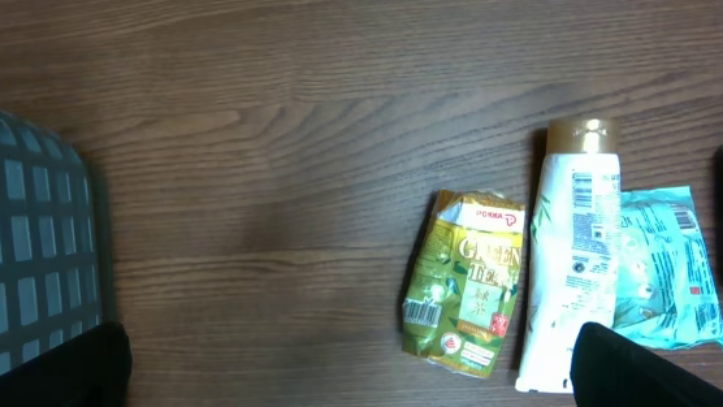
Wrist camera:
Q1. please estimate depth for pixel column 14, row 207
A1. 23.2 cm from the camera.

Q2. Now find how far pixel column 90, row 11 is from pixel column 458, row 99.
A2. It's about 33.8 cm.

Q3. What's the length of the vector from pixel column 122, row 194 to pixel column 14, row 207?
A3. The distance is about 12.6 cm.

